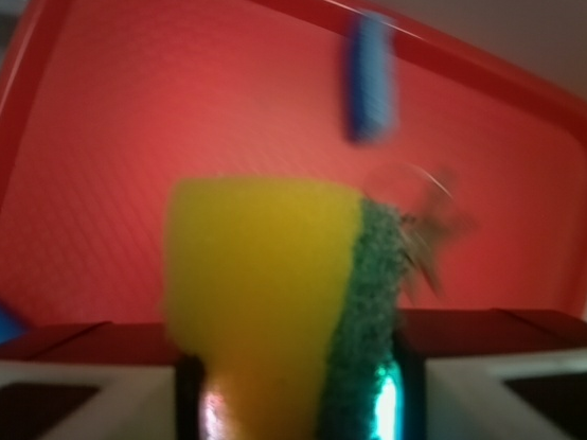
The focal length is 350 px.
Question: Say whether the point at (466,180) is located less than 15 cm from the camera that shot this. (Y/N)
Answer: N

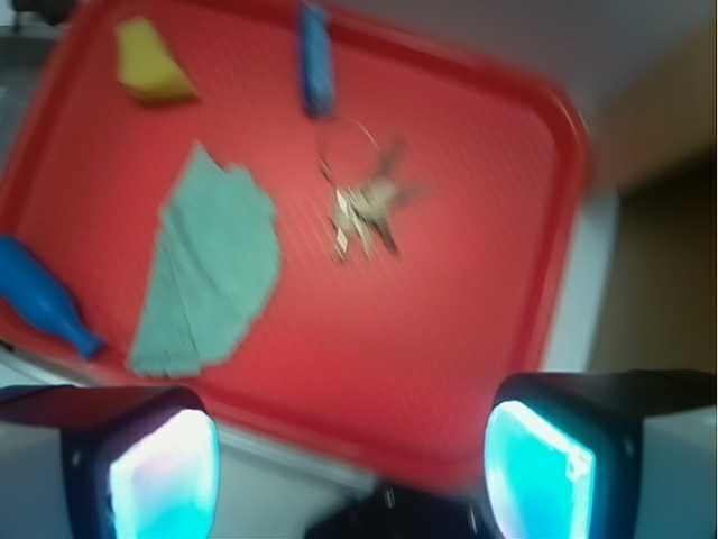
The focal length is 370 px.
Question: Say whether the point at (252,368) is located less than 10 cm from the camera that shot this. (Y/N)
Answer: N

